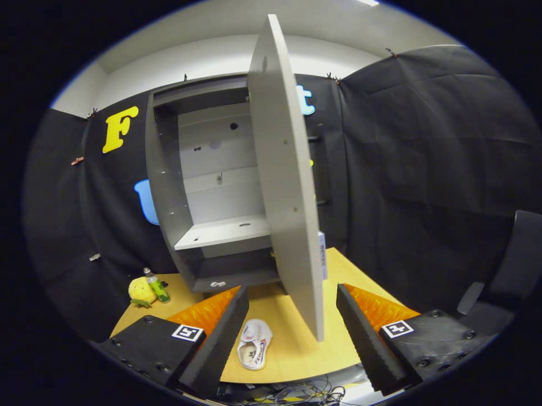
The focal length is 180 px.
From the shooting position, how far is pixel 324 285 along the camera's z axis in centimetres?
64.1

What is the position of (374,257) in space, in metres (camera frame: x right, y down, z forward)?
(0.661, 0.409, 1.016)

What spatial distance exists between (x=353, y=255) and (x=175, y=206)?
117.8cm

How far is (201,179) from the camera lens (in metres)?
0.763

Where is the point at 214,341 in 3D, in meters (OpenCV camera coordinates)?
(-0.032, 0.079, 0.064)

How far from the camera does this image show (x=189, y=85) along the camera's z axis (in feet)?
1.553

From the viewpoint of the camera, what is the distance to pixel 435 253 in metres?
0.603

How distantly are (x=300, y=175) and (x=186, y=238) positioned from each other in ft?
1.810

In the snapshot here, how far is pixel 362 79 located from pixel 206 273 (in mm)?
1412

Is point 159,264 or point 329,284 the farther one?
point 159,264

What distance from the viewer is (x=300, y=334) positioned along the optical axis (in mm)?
419

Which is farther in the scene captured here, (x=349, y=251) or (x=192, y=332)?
(x=349, y=251)

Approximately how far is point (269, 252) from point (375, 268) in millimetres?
761

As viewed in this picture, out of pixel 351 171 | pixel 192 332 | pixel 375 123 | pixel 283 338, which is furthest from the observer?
pixel 351 171

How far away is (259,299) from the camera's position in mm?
630

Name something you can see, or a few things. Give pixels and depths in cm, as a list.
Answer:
- desk [288,344]: 38.3 cm
- cabinet [197,186]: 76.4 cm
- shelf [223,232]: 62.7 cm
- green bottle [156,285]: 59.4 cm

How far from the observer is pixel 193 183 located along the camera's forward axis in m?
0.759

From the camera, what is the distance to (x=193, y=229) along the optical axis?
721 mm
